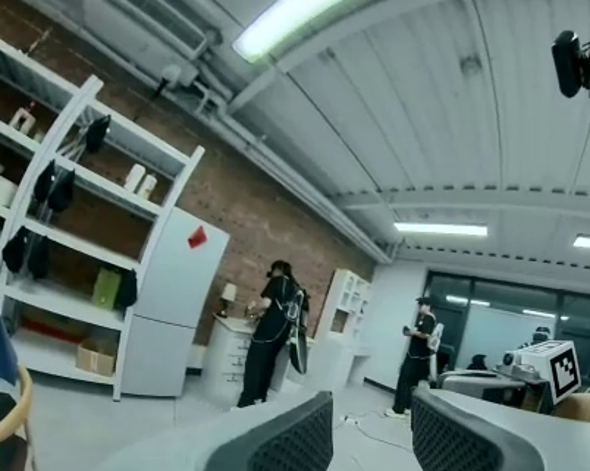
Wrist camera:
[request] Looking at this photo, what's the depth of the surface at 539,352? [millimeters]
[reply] 141mm.
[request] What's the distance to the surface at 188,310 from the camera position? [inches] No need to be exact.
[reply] 70in.
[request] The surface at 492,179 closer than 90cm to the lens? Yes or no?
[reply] No.
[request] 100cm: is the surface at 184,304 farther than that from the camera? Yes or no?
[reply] Yes.
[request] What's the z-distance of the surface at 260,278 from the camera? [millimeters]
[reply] 2918mm.
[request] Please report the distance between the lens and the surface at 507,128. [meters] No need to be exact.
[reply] 1.21m.
